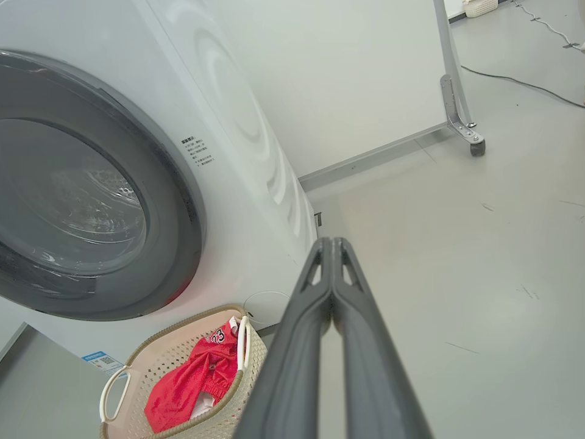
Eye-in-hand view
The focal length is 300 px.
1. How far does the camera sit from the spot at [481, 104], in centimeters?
115.4 cm
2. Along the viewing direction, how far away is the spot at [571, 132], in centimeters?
79.1 cm
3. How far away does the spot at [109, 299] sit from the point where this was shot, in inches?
22.5 in
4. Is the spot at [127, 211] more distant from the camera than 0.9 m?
Nope
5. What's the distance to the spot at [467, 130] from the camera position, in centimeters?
92.7 cm
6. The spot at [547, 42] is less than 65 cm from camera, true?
Nope
